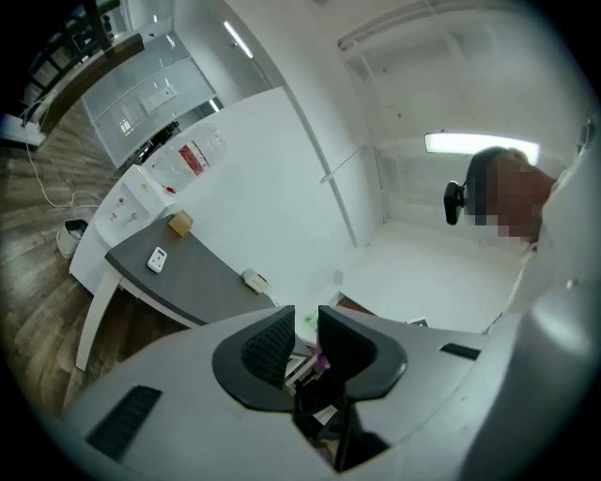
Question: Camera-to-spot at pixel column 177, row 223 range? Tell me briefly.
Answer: It's 64 cm away.

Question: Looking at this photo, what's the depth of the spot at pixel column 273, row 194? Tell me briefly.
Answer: It's about 120 cm away.

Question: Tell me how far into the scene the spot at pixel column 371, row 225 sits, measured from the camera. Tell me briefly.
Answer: 225 cm.

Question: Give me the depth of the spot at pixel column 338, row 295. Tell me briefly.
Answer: Estimated at 202 cm.

